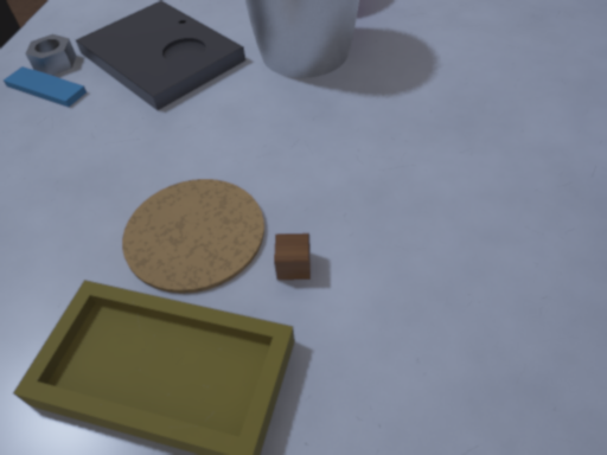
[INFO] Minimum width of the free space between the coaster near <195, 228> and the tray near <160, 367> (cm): 1.2
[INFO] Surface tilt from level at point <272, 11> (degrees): 87
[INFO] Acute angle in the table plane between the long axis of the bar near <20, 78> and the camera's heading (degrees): 60
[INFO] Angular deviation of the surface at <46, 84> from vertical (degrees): 90
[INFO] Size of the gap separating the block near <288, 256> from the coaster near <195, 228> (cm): 1.2
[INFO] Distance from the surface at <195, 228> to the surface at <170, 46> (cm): 19.7
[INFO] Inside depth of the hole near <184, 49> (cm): 0.4
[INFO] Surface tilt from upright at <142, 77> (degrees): 90
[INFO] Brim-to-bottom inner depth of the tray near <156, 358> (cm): 0.8
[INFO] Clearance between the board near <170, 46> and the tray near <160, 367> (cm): 16.3
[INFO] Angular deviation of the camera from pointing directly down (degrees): 39
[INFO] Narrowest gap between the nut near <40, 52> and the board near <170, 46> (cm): 0.4
